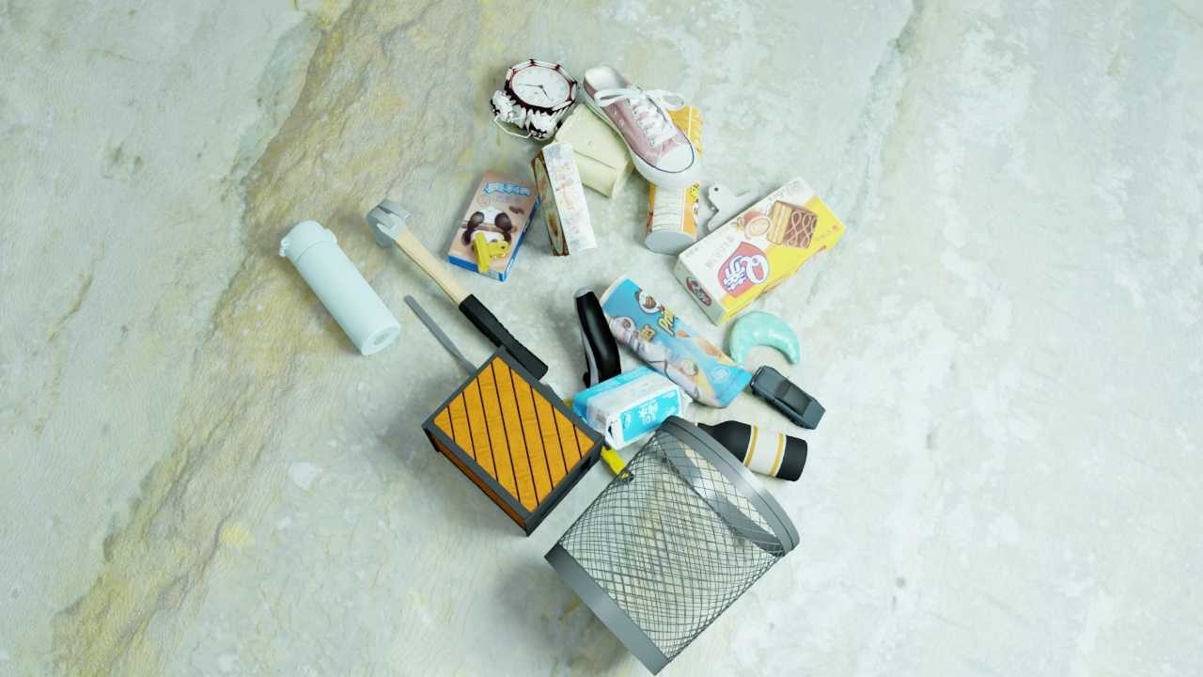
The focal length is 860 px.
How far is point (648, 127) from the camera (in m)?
1.166
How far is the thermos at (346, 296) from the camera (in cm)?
119.5
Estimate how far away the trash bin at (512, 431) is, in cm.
109.7
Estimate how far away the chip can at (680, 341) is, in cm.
118.7
